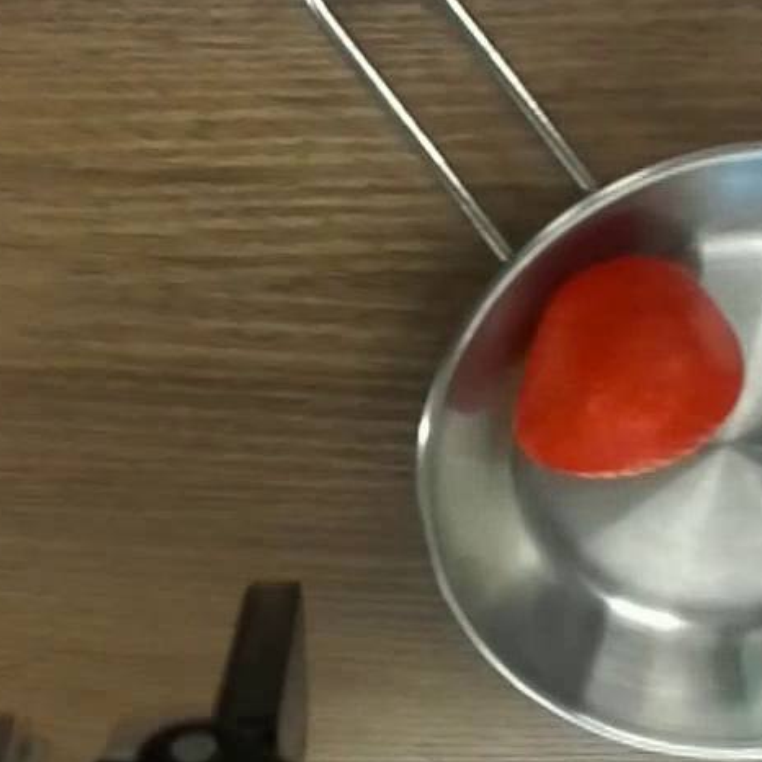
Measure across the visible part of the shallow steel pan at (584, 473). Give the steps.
Real size ≈ 12.1 cm
Endpoints: (497, 665), (734, 144)
Size in the image = sqrt((734 - 497)^2 + (665 - 144)^2) = 572 px
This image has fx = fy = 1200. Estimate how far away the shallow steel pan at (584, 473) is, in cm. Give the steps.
Depth = focal length * real size / size in the image = 1200 * 12.1 / 572 = 25.4 cm
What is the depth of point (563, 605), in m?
0.277
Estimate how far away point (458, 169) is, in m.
0.249
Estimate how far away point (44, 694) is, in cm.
30.5
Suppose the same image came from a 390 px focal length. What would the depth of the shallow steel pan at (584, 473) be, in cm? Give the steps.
Depth = focal length * real size / size in the image = 390 * 12.1 / 572 = 8.2 cm
